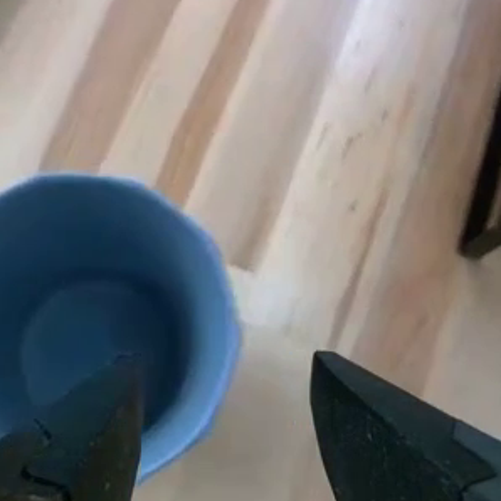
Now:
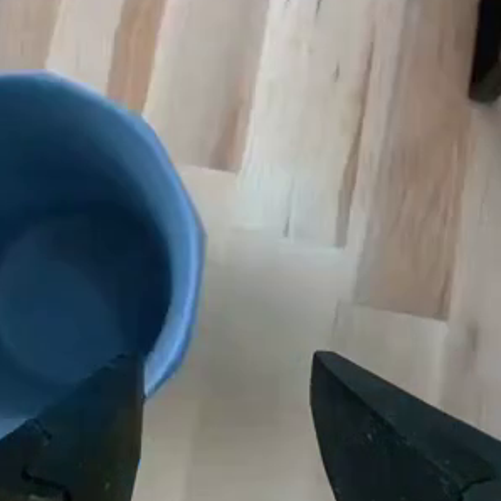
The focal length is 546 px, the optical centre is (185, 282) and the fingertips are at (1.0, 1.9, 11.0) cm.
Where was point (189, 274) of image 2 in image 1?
[224, 350]
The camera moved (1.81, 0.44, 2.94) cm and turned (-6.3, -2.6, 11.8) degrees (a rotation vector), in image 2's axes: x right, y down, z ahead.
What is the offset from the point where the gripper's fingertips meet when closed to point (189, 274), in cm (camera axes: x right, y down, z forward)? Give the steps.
Same point in image 1: (224, 350)
Lens distortion: small
Without the rotation = (224, 350) rotated by (6.3, 2.6, -11.8) degrees = (255, 278)
Parallax in x = 255 − 189 = 66 px
Pixels from centre = 255 − 185 = 70 px
Depth = (focal length × move right − pixels from centre × move ahead) ÷ parallax = (546 × 1.81 − 70 × 2.94) ÷ 66 = (988.26 − 205.8) ÷ 66 = 782.46 ÷ 66 = 11.9 cm
Right of the camera = (x − centre x) × depth ÷ focal length = (189 − 185) × 11.9 ÷ 546 = 0.1 cm
Down from the camera = (y − centre y) × depth ÷ focal length = (274 − 282) × 11.9 ÷ 546 = -0.2 cm
From the fingertips = (right, down, depth) − fingertips = (0.1, -0.2, 11.9) − (1.0, 1.9, 11.0) = (-0.9, -2.1, 0.9) cm
Would the fingertips close on that exact spot? maybe
